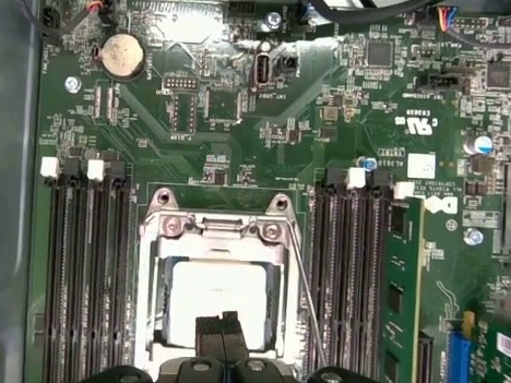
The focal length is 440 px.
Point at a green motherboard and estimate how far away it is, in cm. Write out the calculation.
Position in the image: (372, 139)
Edge pixels: (34, 199), (503, 212)
Apparent size = sqrt((503 - 34)^2 + (212 - 199)^2) = 469 px
Physical size: about 22.4 cm
Depth = focal length * physical size / apparent size = 440 * 22.4 / 469 = 21.0 cm
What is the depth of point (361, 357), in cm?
20.2
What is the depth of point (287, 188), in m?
0.206
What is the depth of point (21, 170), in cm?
19.8
